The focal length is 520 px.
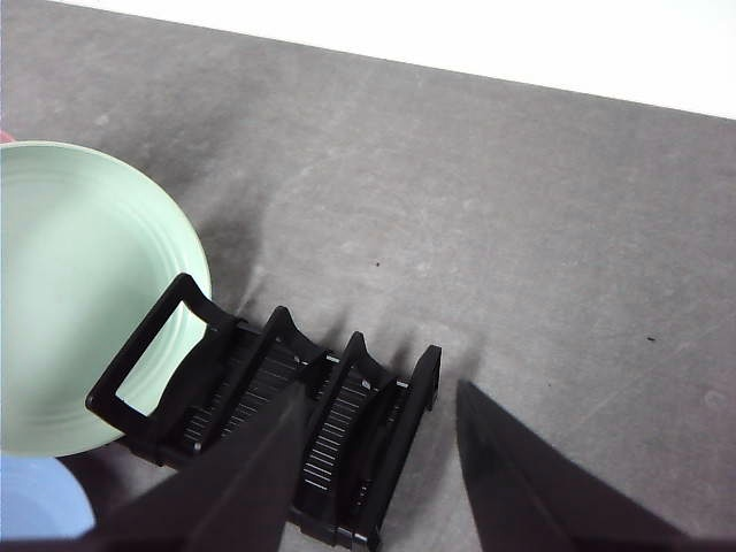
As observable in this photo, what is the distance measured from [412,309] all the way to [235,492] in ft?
1.137

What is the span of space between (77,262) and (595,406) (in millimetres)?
374

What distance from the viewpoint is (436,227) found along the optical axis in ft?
1.544

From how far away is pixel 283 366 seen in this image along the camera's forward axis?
0.384 m

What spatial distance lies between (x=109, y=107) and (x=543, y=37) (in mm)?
482

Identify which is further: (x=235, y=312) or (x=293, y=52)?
(x=293, y=52)

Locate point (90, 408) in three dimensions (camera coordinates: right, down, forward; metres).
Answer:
(-0.170, 0.080, 0.309)

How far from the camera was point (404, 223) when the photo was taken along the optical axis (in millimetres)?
475

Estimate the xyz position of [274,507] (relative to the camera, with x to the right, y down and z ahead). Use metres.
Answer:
(-0.019, 0.044, 0.098)

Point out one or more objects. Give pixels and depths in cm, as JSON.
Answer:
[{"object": "green plate", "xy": [81, 288], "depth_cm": 36.1}]

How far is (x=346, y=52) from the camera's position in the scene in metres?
0.636

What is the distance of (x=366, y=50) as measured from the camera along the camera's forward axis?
630 millimetres

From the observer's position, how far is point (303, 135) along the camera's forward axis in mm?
551

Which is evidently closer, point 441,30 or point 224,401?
point 224,401

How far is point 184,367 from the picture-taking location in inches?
14.24

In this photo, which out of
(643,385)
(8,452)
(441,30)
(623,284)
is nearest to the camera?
(8,452)

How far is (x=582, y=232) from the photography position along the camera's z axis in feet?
1.497

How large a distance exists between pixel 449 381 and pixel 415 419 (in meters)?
0.089
